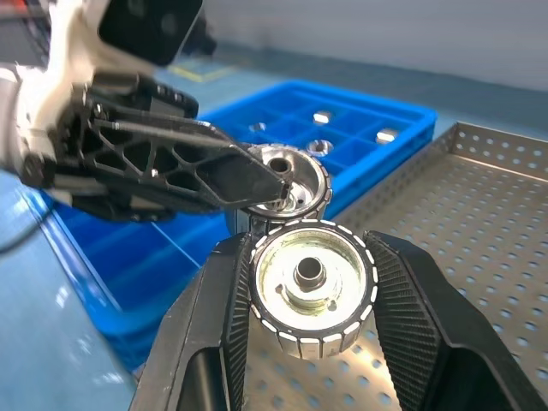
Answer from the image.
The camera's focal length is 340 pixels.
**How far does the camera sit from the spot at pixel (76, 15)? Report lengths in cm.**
11.7

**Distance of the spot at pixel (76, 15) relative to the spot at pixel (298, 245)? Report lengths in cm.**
11.0

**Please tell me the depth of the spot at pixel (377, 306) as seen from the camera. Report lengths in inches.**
3.5

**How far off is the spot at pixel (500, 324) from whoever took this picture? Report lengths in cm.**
23.4

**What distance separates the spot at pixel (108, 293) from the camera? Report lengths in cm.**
20.4

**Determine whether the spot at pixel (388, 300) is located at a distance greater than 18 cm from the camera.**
no

